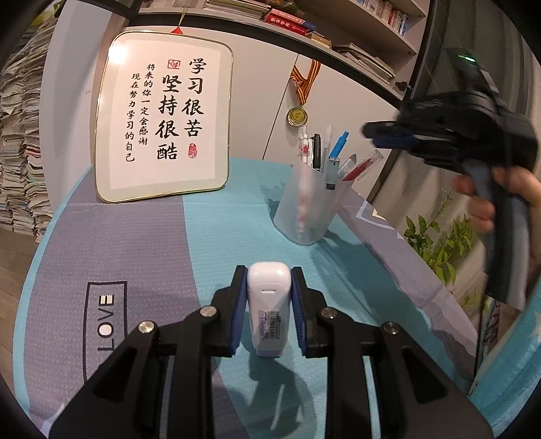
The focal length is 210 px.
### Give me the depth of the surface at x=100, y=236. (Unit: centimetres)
approximately 15.9 centimetres

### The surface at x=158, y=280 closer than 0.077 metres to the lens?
no

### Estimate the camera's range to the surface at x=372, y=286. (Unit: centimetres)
approximately 22.9 centimetres

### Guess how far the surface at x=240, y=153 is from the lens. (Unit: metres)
approximately 0.615 metres

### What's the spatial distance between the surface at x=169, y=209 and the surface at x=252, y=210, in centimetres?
approximately 11.3 centimetres

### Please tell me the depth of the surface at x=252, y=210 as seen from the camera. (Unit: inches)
approximately 11.3 inches

